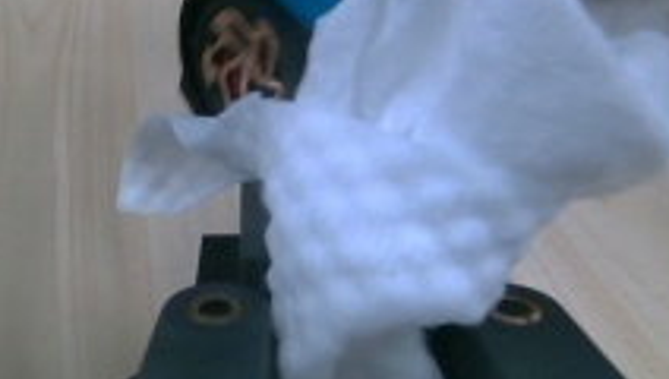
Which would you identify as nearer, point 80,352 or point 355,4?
point 355,4

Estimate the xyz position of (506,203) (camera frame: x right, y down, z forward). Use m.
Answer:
(0.017, 0.001, 0.073)

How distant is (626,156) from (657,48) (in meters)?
0.012

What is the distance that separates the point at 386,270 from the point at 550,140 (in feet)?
0.067

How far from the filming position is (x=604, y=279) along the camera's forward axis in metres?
0.187

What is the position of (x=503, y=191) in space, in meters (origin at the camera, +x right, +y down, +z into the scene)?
(0.017, 0.000, 0.072)

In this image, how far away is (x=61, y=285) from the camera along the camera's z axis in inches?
6.93

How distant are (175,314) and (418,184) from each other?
29 millimetres

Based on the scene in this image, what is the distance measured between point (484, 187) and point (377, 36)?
1.9 cm

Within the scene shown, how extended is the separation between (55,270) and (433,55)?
5.62 inches

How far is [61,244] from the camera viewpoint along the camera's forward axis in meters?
0.185

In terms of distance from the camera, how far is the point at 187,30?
0.333ft

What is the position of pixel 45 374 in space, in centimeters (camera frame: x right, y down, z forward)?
(-6.9, 4.4, 15.9)

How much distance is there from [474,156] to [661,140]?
1.7 cm

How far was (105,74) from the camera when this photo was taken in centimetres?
24.0

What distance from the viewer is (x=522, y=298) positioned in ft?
0.259

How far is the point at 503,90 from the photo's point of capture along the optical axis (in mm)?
69

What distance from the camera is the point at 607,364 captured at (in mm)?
68

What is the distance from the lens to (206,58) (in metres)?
0.097
